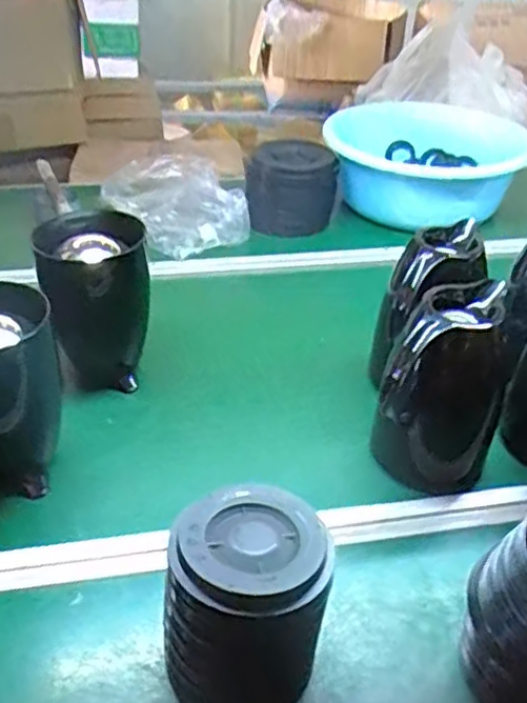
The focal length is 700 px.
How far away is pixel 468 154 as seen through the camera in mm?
1415

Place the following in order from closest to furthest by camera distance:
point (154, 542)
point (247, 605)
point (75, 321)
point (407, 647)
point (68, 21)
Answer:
1. point (247, 605)
2. point (407, 647)
3. point (154, 542)
4. point (75, 321)
5. point (68, 21)

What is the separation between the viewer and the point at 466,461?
29.72 inches

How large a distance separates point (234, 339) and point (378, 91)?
54.11 inches

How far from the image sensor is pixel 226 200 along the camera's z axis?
1.163 metres

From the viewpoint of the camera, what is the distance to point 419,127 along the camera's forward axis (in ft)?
4.646

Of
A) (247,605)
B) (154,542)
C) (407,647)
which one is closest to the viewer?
(247,605)

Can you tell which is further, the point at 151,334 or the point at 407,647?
the point at 151,334

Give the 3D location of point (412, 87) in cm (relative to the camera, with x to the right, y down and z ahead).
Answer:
(43.2, -76.2, 205.0)

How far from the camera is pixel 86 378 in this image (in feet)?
2.755

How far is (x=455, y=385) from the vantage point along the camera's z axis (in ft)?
2.487

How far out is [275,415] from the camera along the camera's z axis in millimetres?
837

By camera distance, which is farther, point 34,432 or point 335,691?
point 34,432

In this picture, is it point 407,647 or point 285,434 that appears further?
point 285,434

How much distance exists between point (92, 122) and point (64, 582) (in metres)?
1.487

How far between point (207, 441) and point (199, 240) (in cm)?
45.7

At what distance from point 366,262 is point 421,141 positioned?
460 mm

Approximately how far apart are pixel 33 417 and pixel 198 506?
28.4cm

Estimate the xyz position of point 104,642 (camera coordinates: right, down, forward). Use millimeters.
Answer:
(-136, 248, 588)

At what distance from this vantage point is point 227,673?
0.547 m

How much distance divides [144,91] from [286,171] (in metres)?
0.916

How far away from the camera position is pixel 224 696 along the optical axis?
0.547 metres

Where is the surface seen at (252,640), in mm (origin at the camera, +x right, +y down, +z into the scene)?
(-8, 230, 551)
